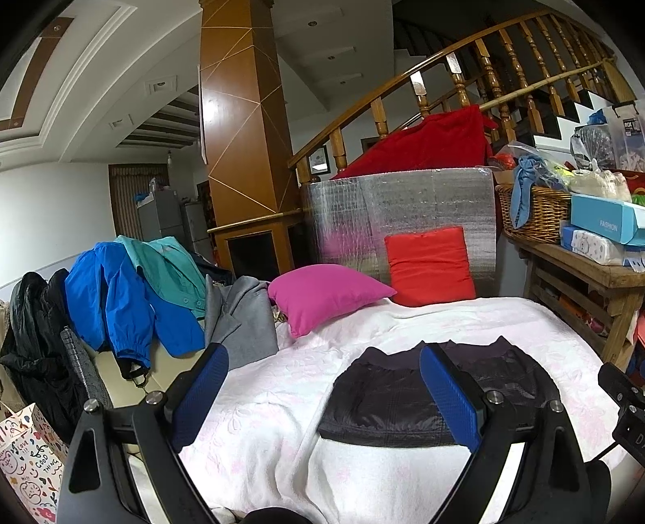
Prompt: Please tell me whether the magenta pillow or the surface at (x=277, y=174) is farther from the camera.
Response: The surface at (x=277, y=174).

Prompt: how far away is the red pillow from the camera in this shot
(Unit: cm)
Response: 107.5 centimetres.

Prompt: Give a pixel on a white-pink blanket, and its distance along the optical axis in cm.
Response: (x=282, y=404), 54.4 centimetres

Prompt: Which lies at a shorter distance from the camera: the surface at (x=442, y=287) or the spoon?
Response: Spoon not found.

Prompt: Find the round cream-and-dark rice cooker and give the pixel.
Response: Not visible.

